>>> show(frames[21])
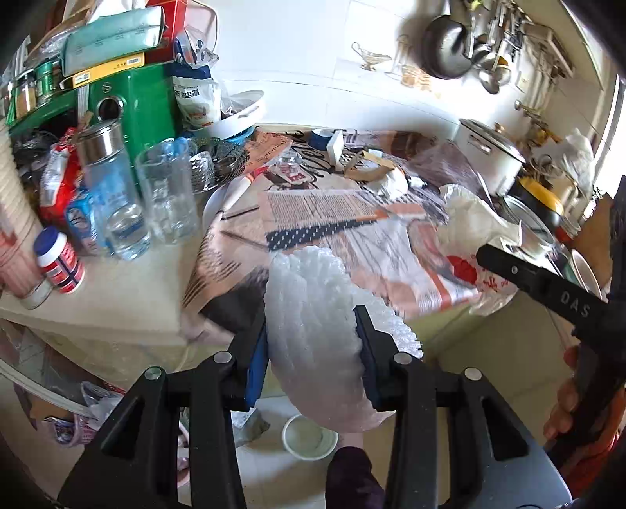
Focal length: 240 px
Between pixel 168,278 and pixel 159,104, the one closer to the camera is pixel 168,278.
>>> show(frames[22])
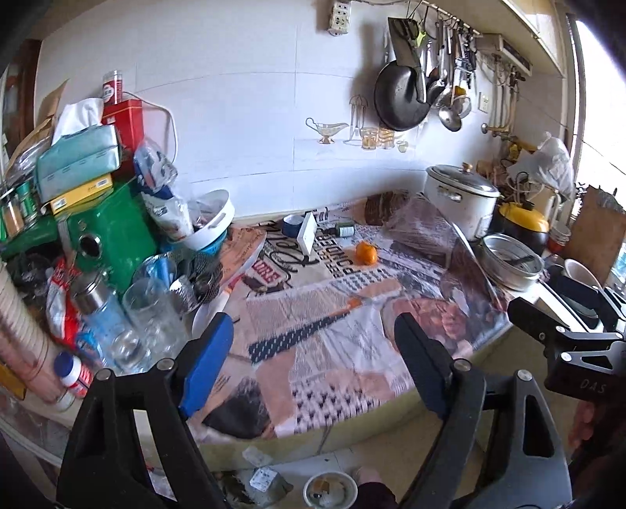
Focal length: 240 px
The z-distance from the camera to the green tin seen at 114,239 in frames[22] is 30.2 cm.
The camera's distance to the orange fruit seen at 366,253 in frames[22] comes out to 55.3 cm.
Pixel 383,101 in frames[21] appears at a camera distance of 58.5 cm.
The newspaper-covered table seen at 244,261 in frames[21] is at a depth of 30.1 cm.
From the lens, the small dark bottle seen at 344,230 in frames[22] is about 63.2 cm away.
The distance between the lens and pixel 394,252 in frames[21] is 36.0 cm.
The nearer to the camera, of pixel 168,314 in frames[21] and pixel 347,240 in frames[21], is pixel 168,314 in frames[21].
